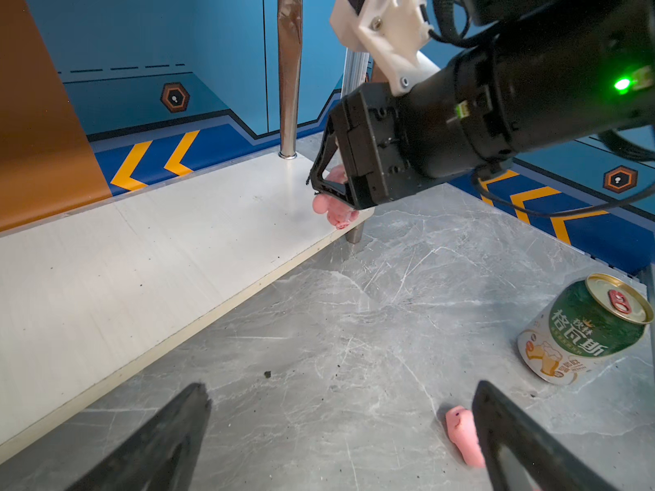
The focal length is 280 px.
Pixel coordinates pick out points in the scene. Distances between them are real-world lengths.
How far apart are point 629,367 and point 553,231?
1.031 ft

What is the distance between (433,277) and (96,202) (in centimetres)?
54.2

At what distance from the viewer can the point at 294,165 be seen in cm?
44.7

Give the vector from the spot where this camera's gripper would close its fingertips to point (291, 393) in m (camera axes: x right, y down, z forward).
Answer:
(-0.038, 0.084, 0.175)

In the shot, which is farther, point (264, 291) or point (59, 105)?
point (59, 105)

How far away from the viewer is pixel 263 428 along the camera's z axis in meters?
0.249

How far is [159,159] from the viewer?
50.0 cm

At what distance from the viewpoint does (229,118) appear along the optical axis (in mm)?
556

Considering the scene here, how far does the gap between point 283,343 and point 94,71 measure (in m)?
0.423

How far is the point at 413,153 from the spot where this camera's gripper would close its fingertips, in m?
0.134

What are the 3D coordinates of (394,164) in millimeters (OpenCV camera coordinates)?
(41, -46, 164)

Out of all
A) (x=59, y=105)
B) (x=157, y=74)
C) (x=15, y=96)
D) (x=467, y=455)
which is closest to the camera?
(x=467, y=455)

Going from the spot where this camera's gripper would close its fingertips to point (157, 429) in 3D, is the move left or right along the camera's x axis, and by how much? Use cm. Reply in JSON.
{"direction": "left", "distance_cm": 4.8}

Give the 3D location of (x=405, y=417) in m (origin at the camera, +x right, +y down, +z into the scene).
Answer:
(0.076, 0.155, 0.265)

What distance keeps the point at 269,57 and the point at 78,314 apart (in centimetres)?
52.4

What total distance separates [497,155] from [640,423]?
14.39 inches

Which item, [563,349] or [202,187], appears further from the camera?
[202,187]

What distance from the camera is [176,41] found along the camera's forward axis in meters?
0.432

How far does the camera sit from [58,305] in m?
0.238

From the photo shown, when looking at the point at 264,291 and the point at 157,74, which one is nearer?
the point at 264,291

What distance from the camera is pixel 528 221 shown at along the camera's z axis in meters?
0.590

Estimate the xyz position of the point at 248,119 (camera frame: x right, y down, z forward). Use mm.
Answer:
(-166, -251, 590)

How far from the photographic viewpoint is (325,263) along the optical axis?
39.4cm

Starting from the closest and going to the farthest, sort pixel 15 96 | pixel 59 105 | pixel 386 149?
1. pixel 386 149
2. pixel 15 96
3. pixel 59 105

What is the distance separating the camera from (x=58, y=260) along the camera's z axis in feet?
0.884

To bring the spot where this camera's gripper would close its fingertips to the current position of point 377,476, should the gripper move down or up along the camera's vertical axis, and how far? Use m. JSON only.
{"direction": "down", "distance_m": 0.132}

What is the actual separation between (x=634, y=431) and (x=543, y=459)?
1.227ft
